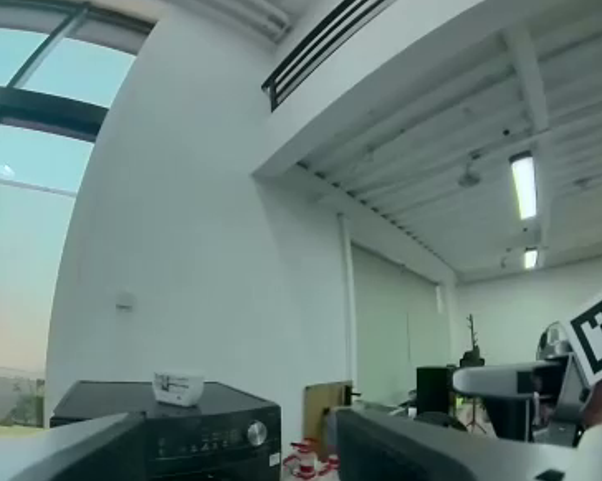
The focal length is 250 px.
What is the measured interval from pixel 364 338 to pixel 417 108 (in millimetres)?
2273

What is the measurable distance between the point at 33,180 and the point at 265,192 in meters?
1.764

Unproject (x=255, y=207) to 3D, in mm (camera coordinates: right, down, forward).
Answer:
(-348, -265, 1953)

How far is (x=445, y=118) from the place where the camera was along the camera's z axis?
1.880m

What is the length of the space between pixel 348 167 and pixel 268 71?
1626 millimetres

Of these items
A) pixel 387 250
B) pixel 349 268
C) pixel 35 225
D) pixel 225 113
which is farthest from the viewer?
pixel 387 250

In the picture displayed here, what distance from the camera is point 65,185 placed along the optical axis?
1284mm

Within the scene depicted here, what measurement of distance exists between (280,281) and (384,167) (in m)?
1.491

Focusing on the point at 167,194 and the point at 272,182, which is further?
the point at 272,182

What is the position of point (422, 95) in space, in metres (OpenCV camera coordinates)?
(0.897, -1.062, 1.729)

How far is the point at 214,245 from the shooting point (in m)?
1.583

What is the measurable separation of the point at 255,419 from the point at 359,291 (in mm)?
2482

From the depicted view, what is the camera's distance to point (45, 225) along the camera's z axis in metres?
1.116

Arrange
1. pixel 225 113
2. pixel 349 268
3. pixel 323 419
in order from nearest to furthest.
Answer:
1. pixel 323 419
2. pixel 225 113
3. pixel 349 268

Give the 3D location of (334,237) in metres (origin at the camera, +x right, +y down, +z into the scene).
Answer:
(0.343, -0.036, 2.587)

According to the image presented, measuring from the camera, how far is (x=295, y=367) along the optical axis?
5.696 ft

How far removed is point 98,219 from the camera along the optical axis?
1.111 m

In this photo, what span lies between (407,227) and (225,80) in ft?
9.325

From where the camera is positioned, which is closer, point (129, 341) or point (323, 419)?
point (129, 341)

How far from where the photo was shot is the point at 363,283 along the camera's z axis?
297.8cm

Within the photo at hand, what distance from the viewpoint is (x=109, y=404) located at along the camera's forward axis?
42.4 cm

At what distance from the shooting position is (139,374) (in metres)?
0.996

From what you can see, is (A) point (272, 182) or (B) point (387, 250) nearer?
(A) point (272, 182)
